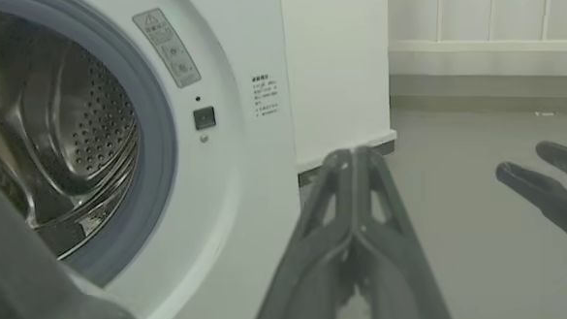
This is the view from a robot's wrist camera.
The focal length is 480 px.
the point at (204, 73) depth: 52 cm.
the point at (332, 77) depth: 130 cm.
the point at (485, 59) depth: 159 cm.
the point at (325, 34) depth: 124 cm.
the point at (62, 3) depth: 43 cm.
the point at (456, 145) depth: 141 cm.
